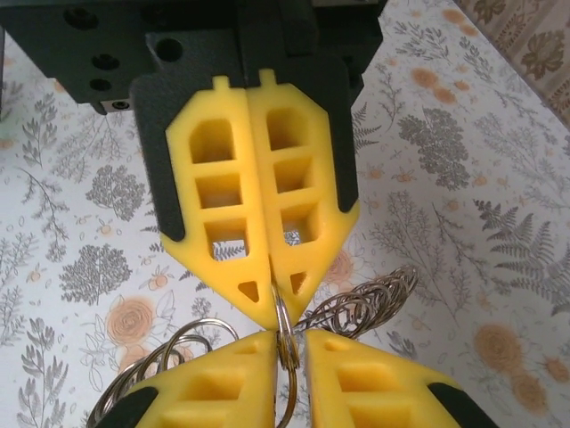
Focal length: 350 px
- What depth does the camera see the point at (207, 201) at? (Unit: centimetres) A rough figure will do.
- About 9cm
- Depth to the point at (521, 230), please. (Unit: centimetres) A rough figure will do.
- About 39cm
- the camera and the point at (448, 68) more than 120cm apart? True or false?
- False
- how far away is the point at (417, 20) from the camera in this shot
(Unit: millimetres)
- About 573mm
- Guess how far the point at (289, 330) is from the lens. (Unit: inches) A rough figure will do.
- About 4in
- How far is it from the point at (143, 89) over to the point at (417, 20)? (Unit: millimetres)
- About 626mm
